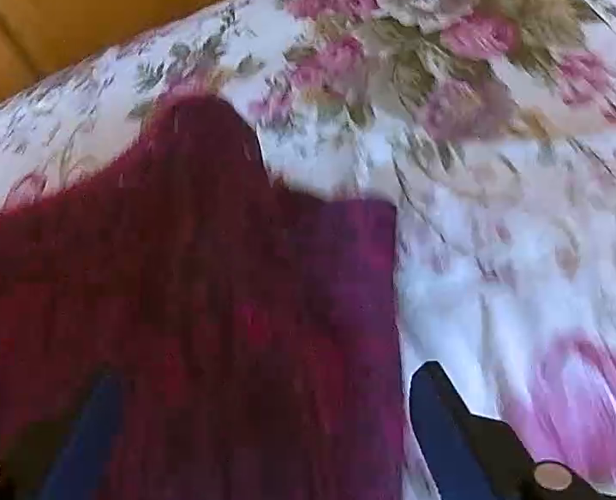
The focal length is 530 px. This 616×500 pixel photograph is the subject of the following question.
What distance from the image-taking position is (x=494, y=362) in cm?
19.3

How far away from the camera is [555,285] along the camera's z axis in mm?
205

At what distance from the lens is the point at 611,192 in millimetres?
223

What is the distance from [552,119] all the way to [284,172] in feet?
0.510

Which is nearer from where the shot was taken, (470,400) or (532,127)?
(470,400)

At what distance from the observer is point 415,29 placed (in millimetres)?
339

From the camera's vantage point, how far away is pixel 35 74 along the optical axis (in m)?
0.535

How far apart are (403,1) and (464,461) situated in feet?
1.175

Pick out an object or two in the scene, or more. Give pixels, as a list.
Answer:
- garment (91, 336)

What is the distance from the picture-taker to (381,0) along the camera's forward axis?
0.368 m

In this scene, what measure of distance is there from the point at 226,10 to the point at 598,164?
1.094 feet

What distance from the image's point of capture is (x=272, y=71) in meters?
0.352

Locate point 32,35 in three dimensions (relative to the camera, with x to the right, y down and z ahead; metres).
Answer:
(-0.305, -0.243, 0.495)

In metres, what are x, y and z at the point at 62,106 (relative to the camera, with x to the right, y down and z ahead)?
(-0.215, -0.127, 0.414)

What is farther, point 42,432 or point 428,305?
point 428,305

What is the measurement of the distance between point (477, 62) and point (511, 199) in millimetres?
114

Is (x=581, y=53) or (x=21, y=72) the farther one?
(x=21, y=72)

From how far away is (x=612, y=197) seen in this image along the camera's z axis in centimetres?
22.2
